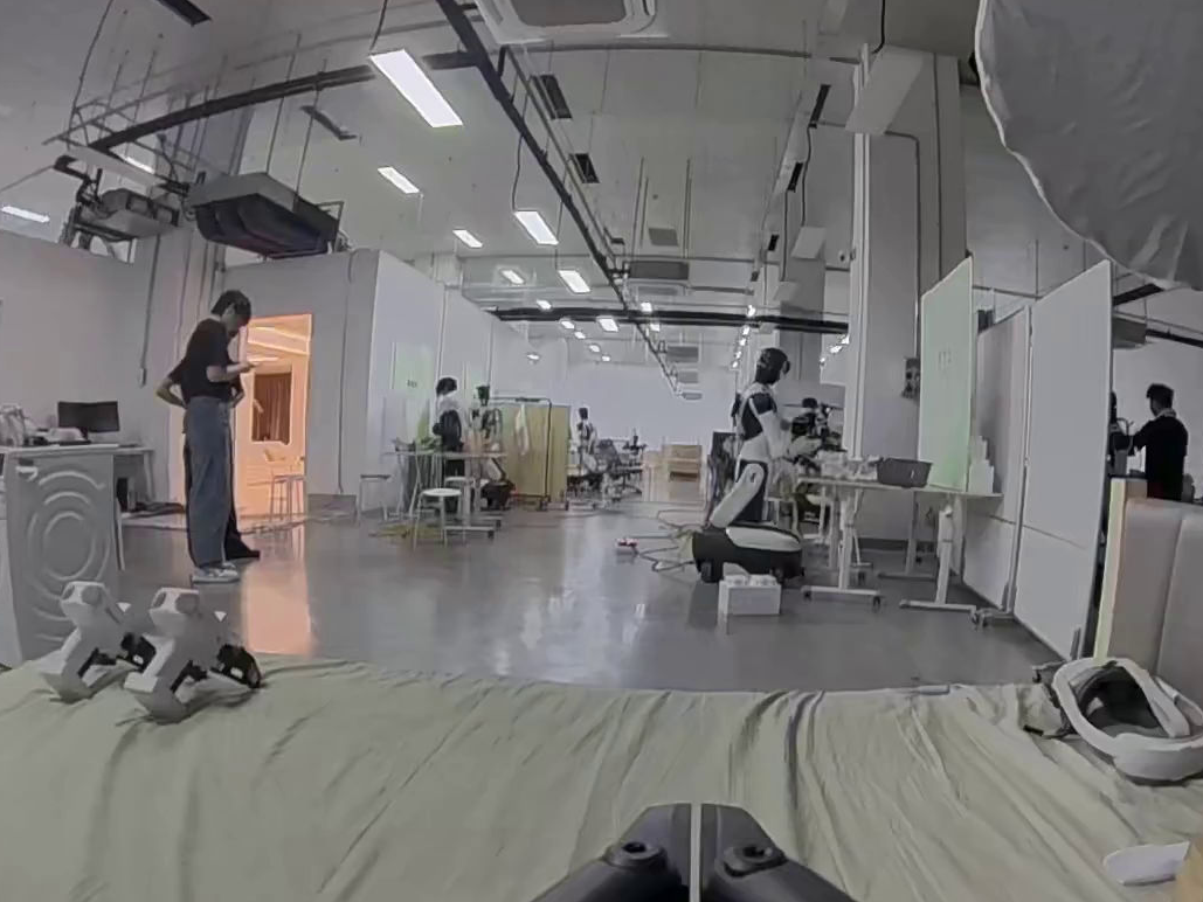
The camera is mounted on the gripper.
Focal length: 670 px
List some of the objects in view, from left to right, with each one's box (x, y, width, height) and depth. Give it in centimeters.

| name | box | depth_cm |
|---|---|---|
| white humanoid robot | [567, 407, 35, 87] | 706.4 |
| white humanoid robot | [691, 347, 126, 236] | 423.7 |

